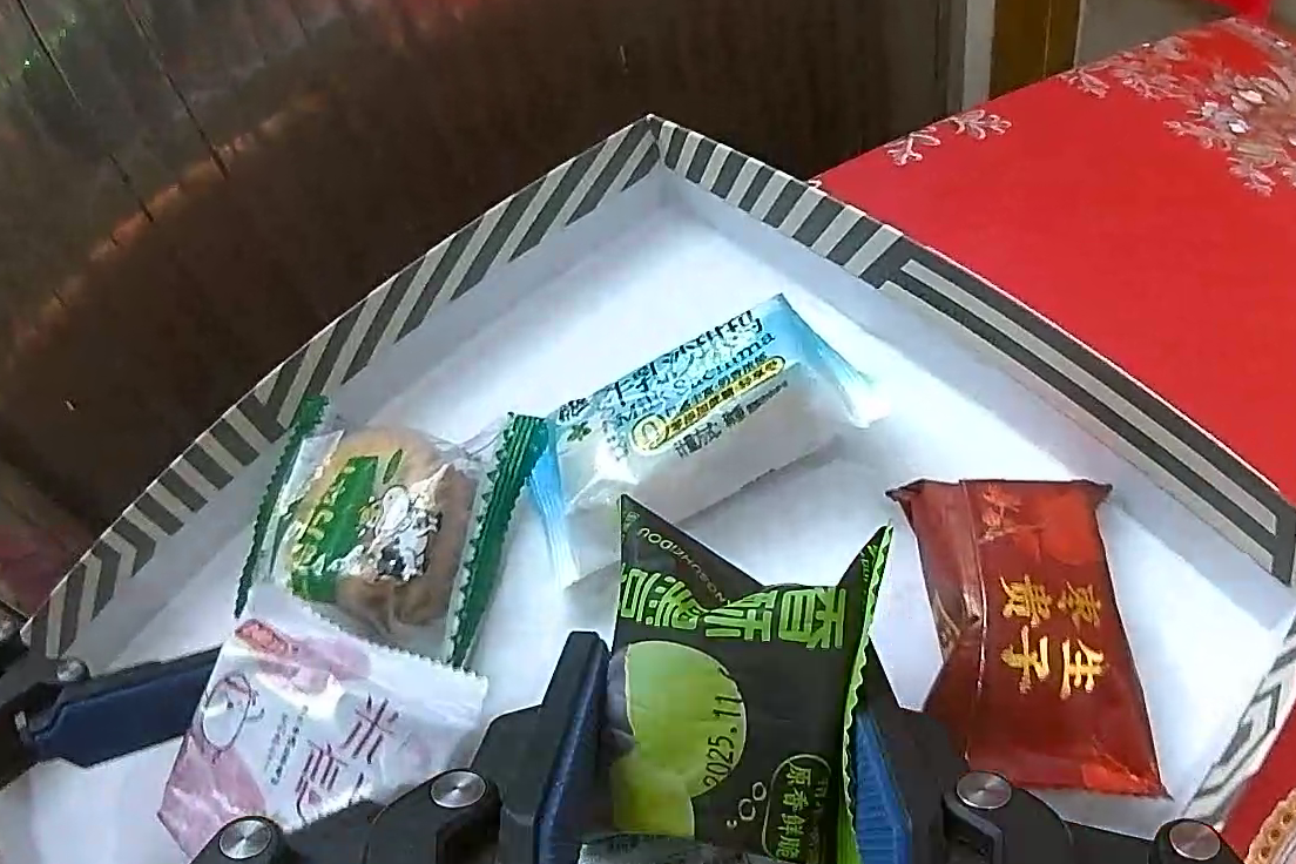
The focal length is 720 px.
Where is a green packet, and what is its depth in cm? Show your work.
Position in the image: (734, 679)
Opposite edges: (608, 702), (851, 714)
Size in pixels = sqrt((851 - 608)^2 + (714 - 702)^2) = 243 px
Real size ≈ 3.5 cm
Depth = focal length * real size / size in pixels = 720 * 3.5 / 243 = 10.4 cm
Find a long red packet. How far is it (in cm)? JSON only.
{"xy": [1033, 694], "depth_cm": 11.1}
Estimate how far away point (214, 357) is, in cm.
32.3
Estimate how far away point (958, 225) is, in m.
0.212
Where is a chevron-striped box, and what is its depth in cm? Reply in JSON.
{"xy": [649, 238], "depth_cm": 22.1}
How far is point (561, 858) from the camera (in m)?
0.075
